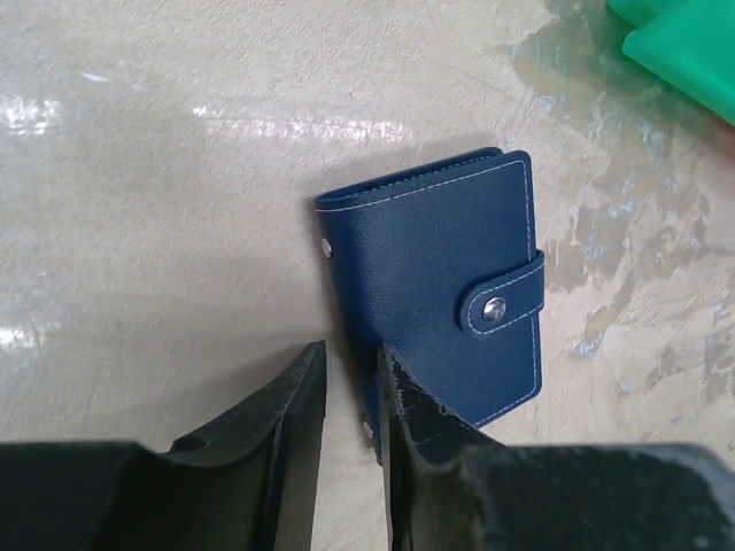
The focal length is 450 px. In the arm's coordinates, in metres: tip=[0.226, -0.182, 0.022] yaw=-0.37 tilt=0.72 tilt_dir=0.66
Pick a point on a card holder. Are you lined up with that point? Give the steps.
Card holder: at (438, 263)
Spot straight below the gripper: (349, 352)
Offset right in the image ≈ 0.028 m
Offset up in the image ≈ 0.029 m
Image right, in the arm's axes = (cos(yaw), sin(yaw)) = (cos(-0.37), sin(-0.37)) = (0.932, -0.362)
Image up, in the arm's axes = (-sin(yaw), cos(yaw)) = (0.362, 0.932)
Move = offset right × image right + offset up × image up = 0.028 × (0.932, -0.362) + 0.029 × (0.362, 0.932) = (0.037, 0.017) m
Goal = tip + move = (0.226, -0.182) + (0.037, 0.017) = (0.263, -0.165) m
Length of the move = √(0.037² + 0.017²) = 0.041 m
Lined up (within 0.02 m)? 0.041 ≥ 0.02, so no
